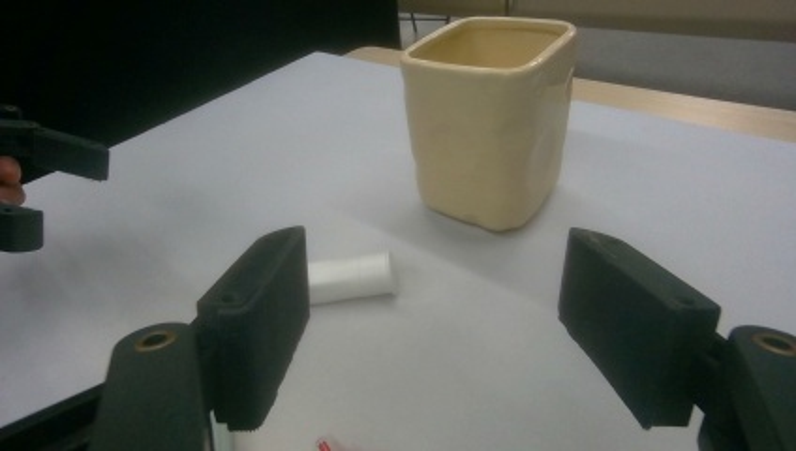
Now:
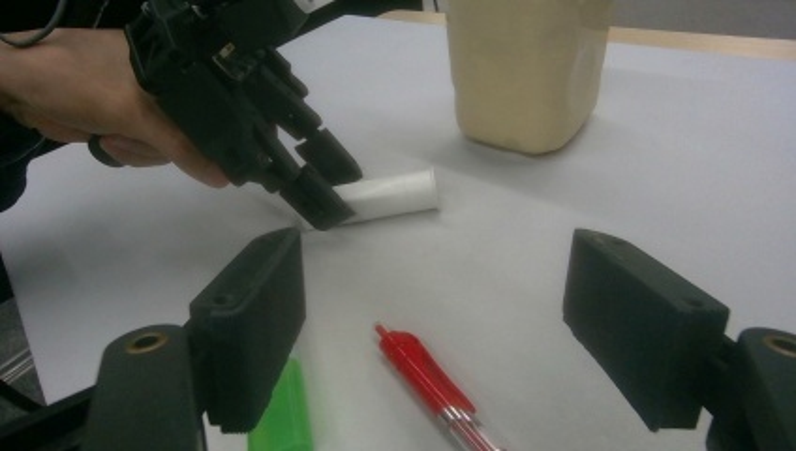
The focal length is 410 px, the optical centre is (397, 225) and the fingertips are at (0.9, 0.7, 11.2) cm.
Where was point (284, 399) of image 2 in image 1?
out of view
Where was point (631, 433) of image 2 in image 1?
out of view
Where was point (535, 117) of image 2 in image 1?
[496, 198]
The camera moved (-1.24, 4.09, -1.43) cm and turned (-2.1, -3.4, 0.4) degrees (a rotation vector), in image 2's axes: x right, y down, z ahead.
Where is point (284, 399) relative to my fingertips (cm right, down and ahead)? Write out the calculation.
In image 1: out of view, so can't triangulate
Depth by eye ≈ 16.5 cm
Right of the camera = (x − centre x) × depth / focal length = (284 − 397) × 16.5 / 410 = -4.5 cm
Down from the camera = (y − centre y) × depth / focal length = (399 − 225) × 16.5 / 410 = 7.0 cm
From the fingertips = (right, down, depth) − fingertips = (-4.5, 7.0, 16.5) − (0.9, 0.7, 11.2) = (-5.4, 6.3, 5.3) cm
Between the fingers? no
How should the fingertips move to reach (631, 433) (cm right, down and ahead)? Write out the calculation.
In image 1: out of view, so can't triangulate
Depth by eye ≈ 14.8 cm
Right of the camera ≈ 8.6 cm
Down from the camera ≈ 7.6 cm
From the fingertips = (right, down, depth) − fingertips = (8.6, 7.6, 14.8) − (0.9, 0.7, 11.2) = (7.7, 6.9, 3.6) cm
Between the fingers? no
